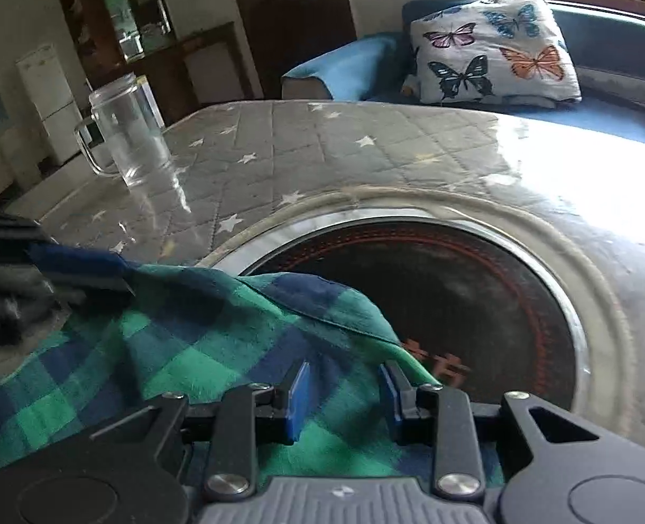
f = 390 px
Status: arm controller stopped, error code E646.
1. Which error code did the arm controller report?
E646
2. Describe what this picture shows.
A black gripper is at a table with a star-patterned cover, a checked cloth, a dark round panel and a clear glass mug, with a sofa and a patterned cushion behind.
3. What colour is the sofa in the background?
Blue
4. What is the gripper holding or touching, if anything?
Its open jaws are at a green and navy checked cloth and don't appear to be gripping it.
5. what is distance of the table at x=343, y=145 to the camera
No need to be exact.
Roughly 42cm from the viewpoint.
